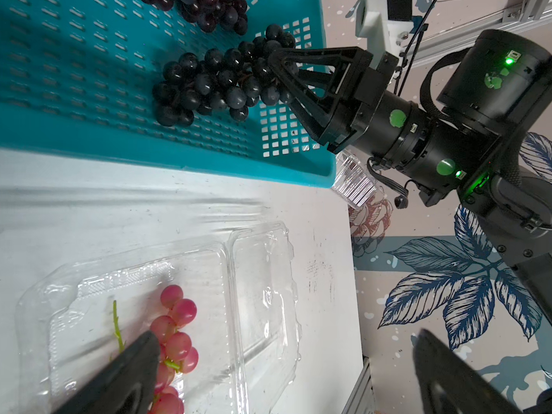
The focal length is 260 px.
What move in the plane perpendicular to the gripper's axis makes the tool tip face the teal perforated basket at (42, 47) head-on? Move the gripper 16.0cm to the left and 9.1cm up.
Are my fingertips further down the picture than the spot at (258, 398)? No.
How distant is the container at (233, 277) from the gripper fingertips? I'd put it at 21.4cm.
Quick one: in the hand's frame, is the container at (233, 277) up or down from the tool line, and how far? The up/down move of the end effector in its own frame that lines it up with the container at (233, 277) is 12.6cm down.
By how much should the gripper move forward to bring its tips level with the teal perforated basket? I'd say 13.2cm.
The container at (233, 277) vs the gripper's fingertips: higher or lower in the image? In the image, the container at (233, 277) appears higher than the gripper's fingertips.
